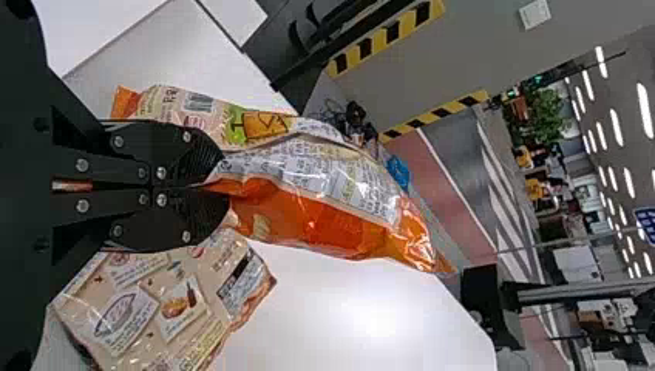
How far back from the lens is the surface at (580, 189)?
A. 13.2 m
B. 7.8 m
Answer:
B.
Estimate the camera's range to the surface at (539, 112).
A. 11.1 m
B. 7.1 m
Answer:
B.
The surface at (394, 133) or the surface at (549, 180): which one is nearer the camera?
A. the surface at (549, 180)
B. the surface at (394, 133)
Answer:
B.
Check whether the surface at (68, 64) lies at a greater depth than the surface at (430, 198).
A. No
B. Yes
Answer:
A.
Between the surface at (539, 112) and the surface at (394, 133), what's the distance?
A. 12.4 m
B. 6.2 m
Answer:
B.
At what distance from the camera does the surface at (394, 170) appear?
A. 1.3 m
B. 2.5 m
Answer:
B.
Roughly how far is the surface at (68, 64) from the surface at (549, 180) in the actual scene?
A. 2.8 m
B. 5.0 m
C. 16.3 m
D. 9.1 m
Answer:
D.
